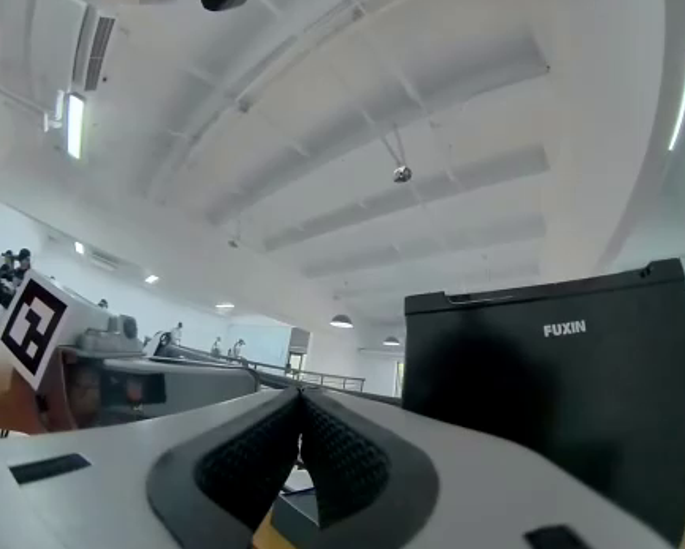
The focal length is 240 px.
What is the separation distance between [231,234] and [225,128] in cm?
305.6

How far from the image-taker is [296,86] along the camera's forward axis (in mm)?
2120

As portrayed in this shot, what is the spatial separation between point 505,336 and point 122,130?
4.31m

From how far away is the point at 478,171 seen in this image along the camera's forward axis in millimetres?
3112

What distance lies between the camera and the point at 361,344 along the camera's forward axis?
266.09 inches

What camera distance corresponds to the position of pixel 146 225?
3.97 m

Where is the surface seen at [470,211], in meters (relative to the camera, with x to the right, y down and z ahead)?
(2.166, -1.034, 3.793)

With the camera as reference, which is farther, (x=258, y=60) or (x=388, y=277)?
(x=388, y=277)

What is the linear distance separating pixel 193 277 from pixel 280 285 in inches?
84.24

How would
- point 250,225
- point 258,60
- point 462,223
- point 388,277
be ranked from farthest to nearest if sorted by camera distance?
point 388,277
point 250,225
point 462,223
point 258,60

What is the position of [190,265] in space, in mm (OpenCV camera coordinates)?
(-3383, -200, 4675)

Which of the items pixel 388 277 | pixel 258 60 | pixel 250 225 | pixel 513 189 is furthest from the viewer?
pixel 388 277

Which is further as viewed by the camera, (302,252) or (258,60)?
(302,252)

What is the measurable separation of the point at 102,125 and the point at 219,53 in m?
2.24

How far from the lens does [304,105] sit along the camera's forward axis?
234.0cm

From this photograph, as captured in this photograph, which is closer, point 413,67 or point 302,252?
point 413,67

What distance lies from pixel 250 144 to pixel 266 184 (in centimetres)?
79.9

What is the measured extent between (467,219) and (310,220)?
2884 millimetres

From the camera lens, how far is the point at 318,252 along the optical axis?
5535 millimetres

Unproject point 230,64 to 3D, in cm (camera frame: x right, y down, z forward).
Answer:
(-103.9, -211.2, 172.3)

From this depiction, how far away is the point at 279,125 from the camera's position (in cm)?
257.4

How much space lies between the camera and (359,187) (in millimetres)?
3663

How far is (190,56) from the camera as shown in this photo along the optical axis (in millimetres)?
1571
